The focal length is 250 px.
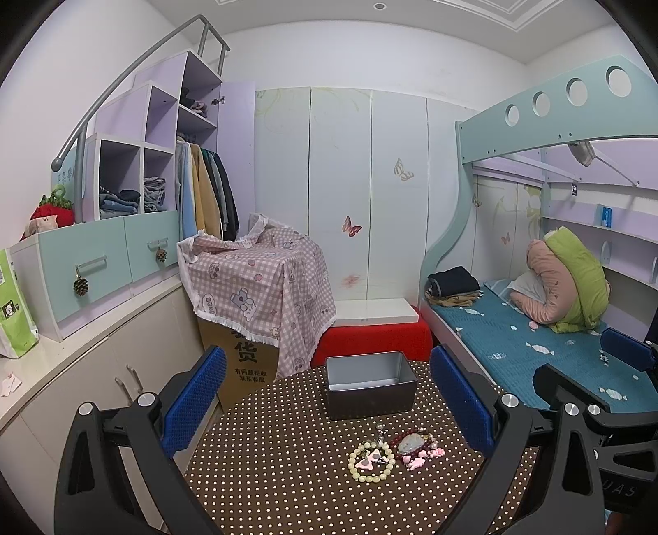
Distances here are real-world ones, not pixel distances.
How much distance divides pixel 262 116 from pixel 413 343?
1.76 meters

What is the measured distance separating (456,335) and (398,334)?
0.36 metres

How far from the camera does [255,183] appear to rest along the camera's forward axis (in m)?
1.54

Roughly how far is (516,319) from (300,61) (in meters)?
2.20

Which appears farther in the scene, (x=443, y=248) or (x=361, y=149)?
(x=443, y=248)

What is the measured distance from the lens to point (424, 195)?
1573 millimetres

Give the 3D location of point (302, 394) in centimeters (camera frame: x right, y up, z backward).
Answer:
(-5.1, -21.8, -43.4)

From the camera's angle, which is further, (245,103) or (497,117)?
(245,103)

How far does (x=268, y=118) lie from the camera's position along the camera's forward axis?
1418 millimetres

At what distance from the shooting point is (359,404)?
361mm

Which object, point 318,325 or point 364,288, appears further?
point 364,288

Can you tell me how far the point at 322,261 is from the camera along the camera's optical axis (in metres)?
1.52

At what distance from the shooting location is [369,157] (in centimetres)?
150.9

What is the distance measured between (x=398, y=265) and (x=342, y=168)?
750 millimetres

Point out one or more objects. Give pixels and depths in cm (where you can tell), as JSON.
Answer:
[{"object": "pale stone", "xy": [411, 444], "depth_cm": 29.8}, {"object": "teal sheet", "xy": [535, 349], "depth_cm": 89.9}, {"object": "open grey metal box", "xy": [369, 384]}, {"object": "brown polka-dot table", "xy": [288, 485], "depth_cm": 24.4}, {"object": "white board", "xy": [375, 311], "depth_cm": 155.3}, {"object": "pink checked cloth", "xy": [256, 272], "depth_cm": 91.4}]

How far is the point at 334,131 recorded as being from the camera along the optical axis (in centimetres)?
146.0

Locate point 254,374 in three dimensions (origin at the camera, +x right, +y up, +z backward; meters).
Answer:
(-0.345, -0.451, -1.067)

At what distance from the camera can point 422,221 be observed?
1.62 metres
